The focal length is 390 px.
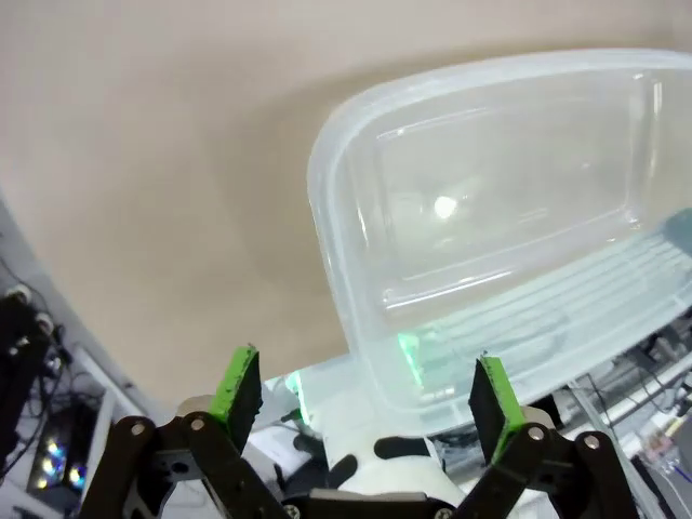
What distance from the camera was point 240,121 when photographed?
0.698 ft

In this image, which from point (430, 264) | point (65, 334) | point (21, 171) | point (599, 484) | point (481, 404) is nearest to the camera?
point (599, 484)

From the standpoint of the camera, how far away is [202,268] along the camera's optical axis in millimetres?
257

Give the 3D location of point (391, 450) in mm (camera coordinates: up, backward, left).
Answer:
(-175, -341, -43)

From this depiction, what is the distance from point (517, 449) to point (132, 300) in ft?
0.870

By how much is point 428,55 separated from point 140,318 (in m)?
0.271

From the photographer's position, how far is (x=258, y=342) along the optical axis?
0.986ft

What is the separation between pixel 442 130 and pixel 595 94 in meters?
0.138

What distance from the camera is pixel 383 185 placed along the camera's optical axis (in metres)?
0.251

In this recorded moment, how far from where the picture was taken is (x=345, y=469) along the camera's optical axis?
1.127 ft

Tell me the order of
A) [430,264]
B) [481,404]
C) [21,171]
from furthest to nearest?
[430,264] > [21,171] > [481,404]

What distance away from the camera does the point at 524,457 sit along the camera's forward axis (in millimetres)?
83

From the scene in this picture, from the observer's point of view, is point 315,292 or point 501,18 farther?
point 315,292

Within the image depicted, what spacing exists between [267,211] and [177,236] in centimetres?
6.2

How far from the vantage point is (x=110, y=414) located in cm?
136.8

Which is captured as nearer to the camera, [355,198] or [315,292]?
[355,198]

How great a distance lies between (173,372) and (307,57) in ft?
0.860

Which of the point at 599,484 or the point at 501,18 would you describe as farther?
the point at 501,18

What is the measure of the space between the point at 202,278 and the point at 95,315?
97 millimetres

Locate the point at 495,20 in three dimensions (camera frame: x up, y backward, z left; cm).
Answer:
(15.7, -20.4, -9.6)

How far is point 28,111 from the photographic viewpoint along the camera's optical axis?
173 millimetres

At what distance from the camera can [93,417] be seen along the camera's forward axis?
1.402 m

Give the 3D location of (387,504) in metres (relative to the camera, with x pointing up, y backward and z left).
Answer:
(-0.052, -0.075, -0.009)
